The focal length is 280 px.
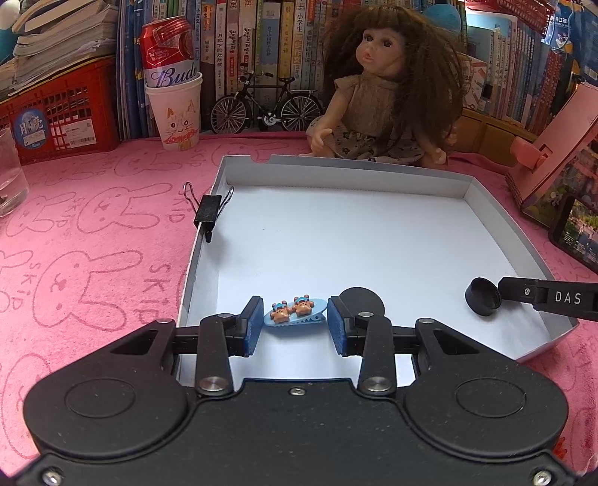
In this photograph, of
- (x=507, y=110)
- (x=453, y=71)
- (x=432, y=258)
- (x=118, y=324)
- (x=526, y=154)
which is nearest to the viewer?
(x=118, y=324)

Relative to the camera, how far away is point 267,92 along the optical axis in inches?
15.03

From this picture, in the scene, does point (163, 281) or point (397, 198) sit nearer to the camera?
point (163, 281)

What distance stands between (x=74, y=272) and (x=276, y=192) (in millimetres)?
208

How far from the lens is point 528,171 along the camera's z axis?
0.31m

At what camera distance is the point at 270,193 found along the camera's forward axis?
277mm

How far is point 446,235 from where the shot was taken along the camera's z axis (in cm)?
25.7

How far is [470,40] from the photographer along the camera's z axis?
0.35 m

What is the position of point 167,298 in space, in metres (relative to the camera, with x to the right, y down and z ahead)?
(-0.091, 0.043, 0.176)

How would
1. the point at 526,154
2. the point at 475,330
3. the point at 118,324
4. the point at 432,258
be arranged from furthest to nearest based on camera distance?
the point at 526,154 > the point at 432,258 > the point at 475,330 > the point at 118,324

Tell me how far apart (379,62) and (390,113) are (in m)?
0.07

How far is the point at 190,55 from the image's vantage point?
0.27 meters

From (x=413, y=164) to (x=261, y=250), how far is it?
0.24 meters

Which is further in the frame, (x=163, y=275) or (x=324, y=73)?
(x=324, y=73)

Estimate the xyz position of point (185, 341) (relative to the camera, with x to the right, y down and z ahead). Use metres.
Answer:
(-0.041, 0.039, 0.092)

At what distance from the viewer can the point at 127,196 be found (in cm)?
26.1

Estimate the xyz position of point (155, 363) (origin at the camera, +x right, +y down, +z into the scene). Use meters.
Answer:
(-0.040, 0.036, 0.065)

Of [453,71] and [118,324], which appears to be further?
[453,71]

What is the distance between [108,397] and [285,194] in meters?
0.25

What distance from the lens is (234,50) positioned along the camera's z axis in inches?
13.37

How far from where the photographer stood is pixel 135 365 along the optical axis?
0.06m

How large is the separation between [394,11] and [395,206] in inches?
9.02

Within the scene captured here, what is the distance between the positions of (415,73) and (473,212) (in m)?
0.18
